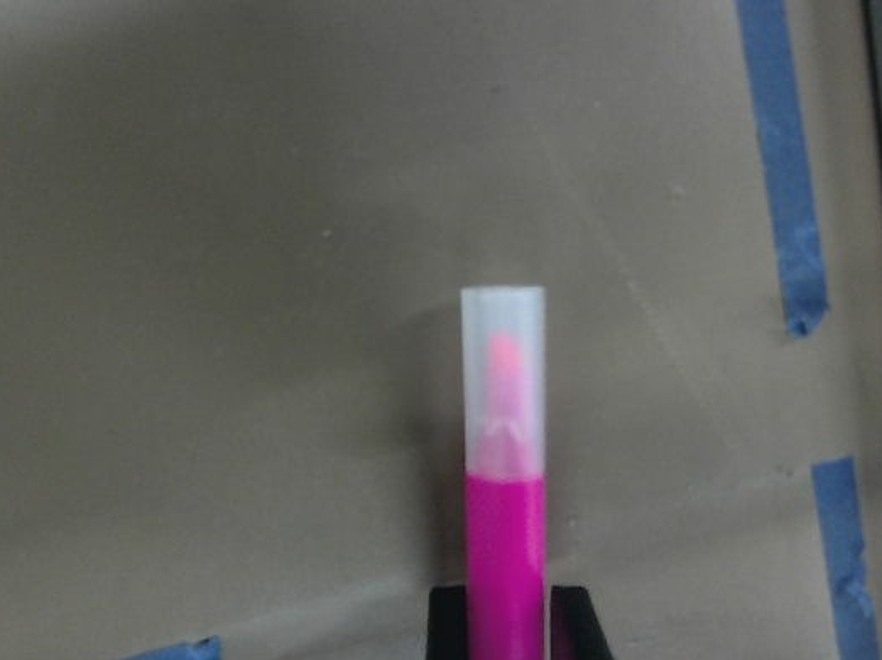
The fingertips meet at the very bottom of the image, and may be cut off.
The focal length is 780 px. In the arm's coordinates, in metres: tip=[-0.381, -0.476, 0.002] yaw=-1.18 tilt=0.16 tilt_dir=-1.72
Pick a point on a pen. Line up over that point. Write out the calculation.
Pen: at (504, 539)
Spot straight below the gripper: (507, 634)
Gap right in the picture ≈ -0.003 m
Gap up in the picture ≈ 0.025 m
Picture right, in the arm's axes = (cos(yaw), sin(yaw)) = (cos(-1.18), sin(-1.18)) = (0.381, -0.925)
Picture up, in the arm's axes = (-sin(yaw), cos(yaw)) = (0.925, 0.381)
Move = gap right × picture right + gap up × picture up = -0.003 × (0.381, -0.925) + 0.025 × (0.925, 0.381) = (0.022, 0.012) m
New position = tip + move = (-0.381, -0.476) + (0.022, 0.012) = (-0.359, -0.464) m
Distance to move = √(0.022² + 0.012²) = 0.025 m
Lined up before moving (within 0.02 m)? 0.025 ≥ 0.02, so no
